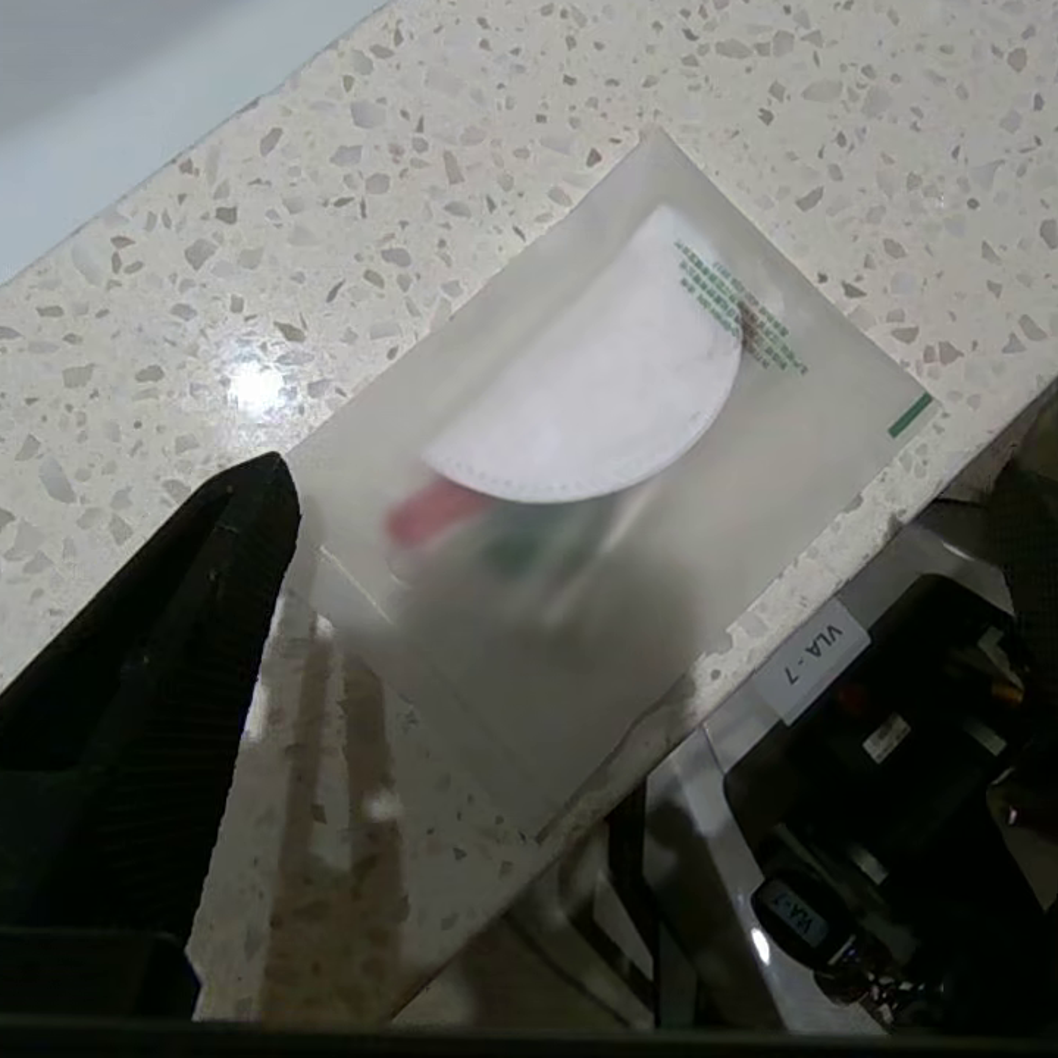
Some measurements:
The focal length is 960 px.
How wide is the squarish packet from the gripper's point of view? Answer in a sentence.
It measures about 6.9 centimeters.

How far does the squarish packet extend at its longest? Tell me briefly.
Around 9.9 centimeters, longest side.

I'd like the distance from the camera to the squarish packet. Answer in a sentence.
That's 15.9 centimeters.

